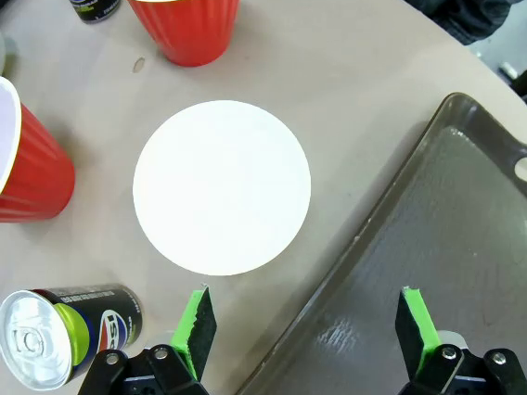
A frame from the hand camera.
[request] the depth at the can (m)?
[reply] 0.12 meters
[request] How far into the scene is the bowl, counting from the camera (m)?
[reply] 0.20 meters
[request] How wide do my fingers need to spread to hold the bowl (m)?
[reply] 0.11 meters
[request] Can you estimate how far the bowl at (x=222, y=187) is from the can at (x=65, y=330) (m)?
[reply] 0.12 meters
